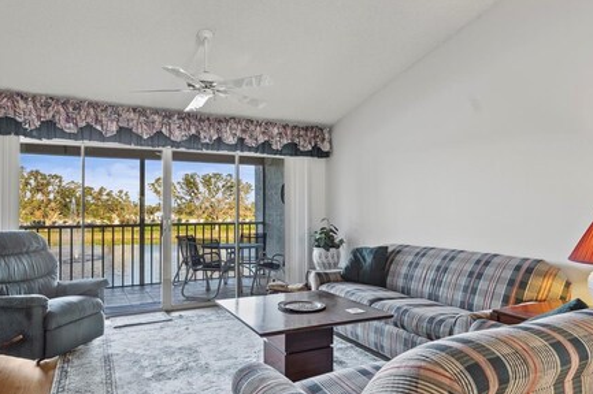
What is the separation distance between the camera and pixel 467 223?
3837 mm

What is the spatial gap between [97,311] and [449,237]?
3206mm

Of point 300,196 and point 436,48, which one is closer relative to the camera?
point 436,48

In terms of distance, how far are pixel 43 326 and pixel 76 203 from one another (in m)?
2.01

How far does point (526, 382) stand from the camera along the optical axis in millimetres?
880

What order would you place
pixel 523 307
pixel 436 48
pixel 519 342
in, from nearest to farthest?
pixel 519 342, pixel 523 307, pixel 436 48

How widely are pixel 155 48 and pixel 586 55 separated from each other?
3264mm

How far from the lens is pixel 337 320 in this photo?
2429 millimetres

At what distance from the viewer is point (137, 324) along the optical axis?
14.1 ft

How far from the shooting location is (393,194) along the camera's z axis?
4.72 meters

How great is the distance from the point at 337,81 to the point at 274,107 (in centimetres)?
81

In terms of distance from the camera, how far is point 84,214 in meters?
4.73

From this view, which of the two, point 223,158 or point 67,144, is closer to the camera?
point 67,144

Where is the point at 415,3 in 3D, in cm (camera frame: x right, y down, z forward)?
(95, -154, 352)

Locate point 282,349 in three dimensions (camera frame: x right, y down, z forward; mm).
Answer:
(-82, 909, 2477)

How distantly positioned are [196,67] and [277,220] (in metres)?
2.48

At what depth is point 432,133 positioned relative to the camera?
4.25 m

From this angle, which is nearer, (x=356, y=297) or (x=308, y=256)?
(x=356, y=297)

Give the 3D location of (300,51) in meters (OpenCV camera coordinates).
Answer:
(0.04, -1.33, 4.01)

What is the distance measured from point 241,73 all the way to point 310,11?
98 centimetres

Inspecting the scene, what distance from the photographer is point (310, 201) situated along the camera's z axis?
227 inches

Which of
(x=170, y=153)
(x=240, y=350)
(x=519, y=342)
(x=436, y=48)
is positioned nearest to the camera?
(x=519, y=342)

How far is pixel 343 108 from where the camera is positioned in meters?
5.35
